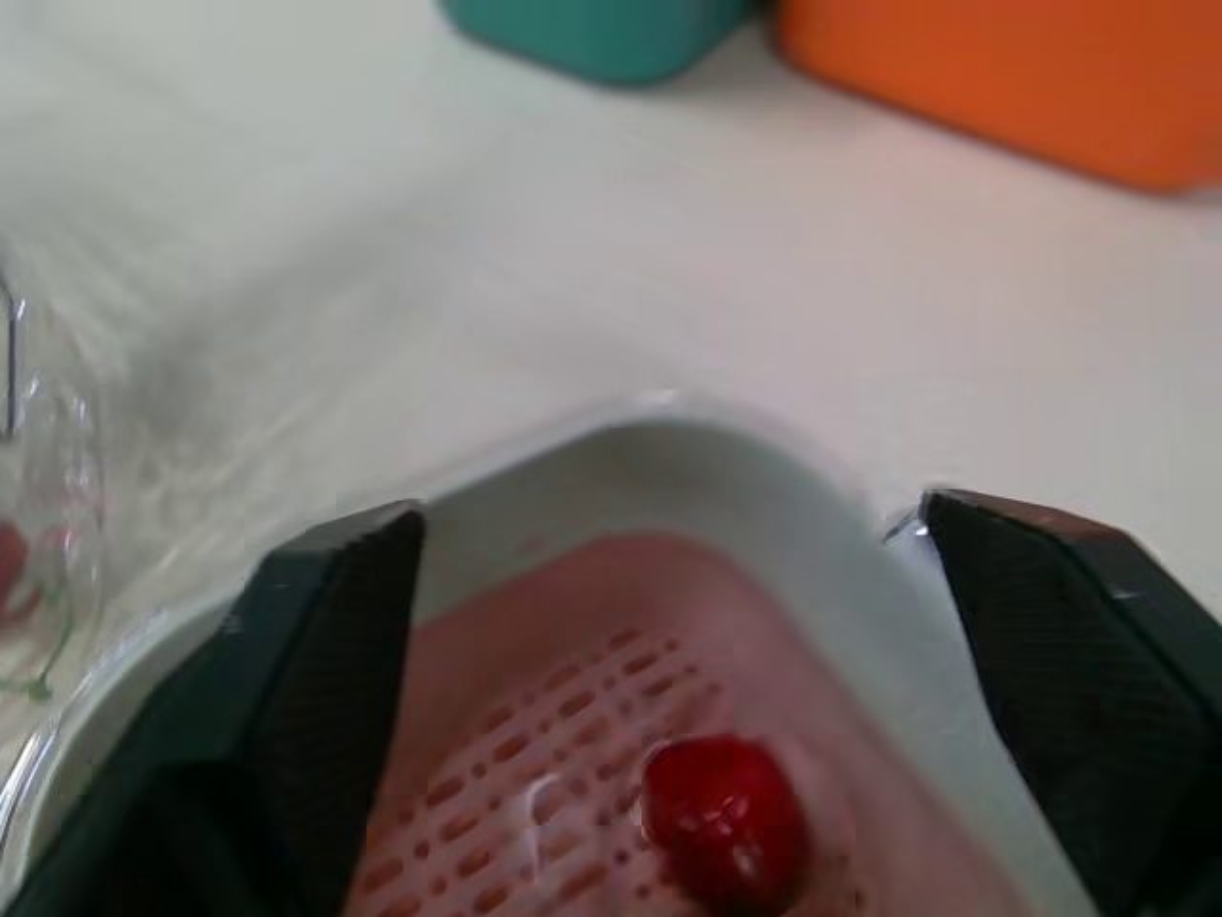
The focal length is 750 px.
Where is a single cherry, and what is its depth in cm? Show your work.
Position in the image: (722, 812)
Edge pixels: (669, 861), (792, 791)
Apparent span = sqrt((792 - 669)^2 + (861 - 791)^2) = 142 px
Real span: about 2.9 cm
Depth = focal length * real span / apparent span = 750 * 2.9 / 142 = 15.3 cm
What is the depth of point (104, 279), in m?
0.28
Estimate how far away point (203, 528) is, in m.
0.22
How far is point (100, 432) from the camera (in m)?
0.24
